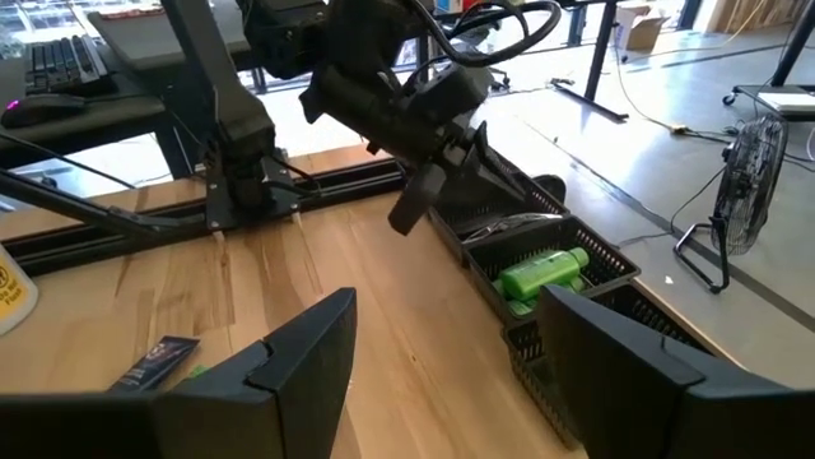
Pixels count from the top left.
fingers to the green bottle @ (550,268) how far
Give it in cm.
~35 cm
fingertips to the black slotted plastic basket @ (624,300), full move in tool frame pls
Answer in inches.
8 in right; 6 in down; 11 in forward
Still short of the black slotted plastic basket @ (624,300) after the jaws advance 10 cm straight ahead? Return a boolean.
true
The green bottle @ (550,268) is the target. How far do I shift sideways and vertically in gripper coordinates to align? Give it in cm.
13 cm right; 14 cm down
